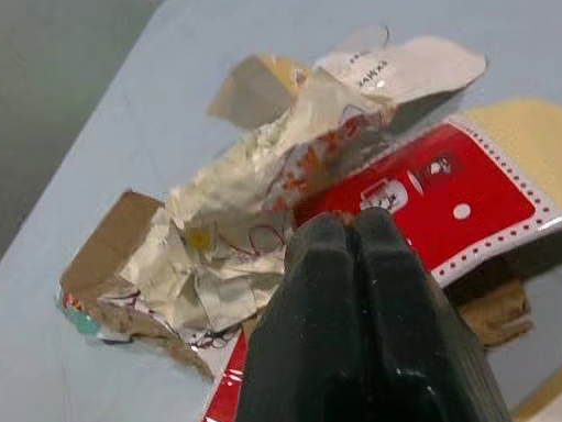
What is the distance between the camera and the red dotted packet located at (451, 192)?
15.2 cm.
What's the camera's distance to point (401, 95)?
22.3 cm.
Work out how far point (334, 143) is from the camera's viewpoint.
18.0 cm.
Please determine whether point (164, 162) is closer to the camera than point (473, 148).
No.
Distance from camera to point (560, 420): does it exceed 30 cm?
No.
